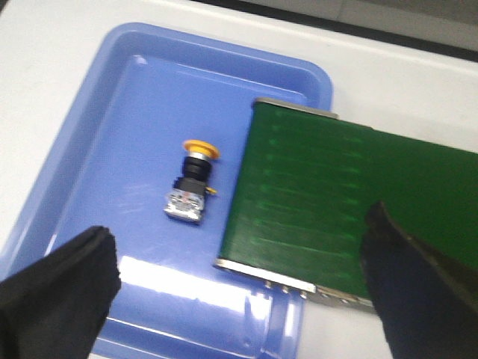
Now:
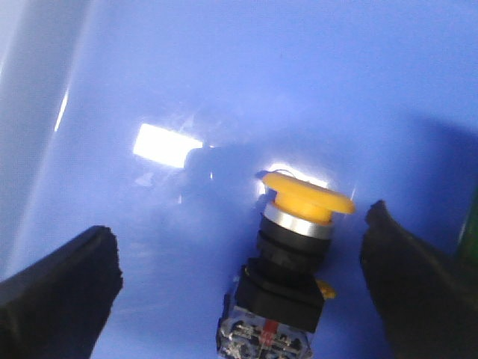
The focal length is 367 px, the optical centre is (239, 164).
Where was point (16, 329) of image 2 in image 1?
on the gripper
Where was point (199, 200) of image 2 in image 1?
[159, 162]
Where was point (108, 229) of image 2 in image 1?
on the gripper
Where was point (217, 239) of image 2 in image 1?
[167, 177]
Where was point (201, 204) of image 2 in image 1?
[160, 164]
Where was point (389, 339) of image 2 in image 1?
on the gripper
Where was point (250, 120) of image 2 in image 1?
[181, 132]
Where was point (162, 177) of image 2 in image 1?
[144, 154]
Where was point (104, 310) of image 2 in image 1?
on the gripper
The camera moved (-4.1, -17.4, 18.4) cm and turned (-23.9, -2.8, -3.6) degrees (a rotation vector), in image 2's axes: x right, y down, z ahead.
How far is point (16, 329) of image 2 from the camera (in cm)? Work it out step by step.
In image 1: it moves with the camera, so can't triangulate
Depth ~ 6.7 cm
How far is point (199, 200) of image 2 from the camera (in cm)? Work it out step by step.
In image 1: (159, 162)
Lens distortion: small
Corrected for the turn = (159, 162) rotated by (23.9, 2.8, 3.6) degrees = (176, -5)
Parallax in y = -5 - 200 = -205 px
Pixels from centre = -5 - 164 = -169 px
Depth = (focal length * move down - pixels from centre * move ahead) / parallax = (367 * (-17.4) - (-169) * 18.4) / (-205) = (-6385.8 - (-3109.6)) / (-205) = -3276.2 / (-205) = 16.0 cm
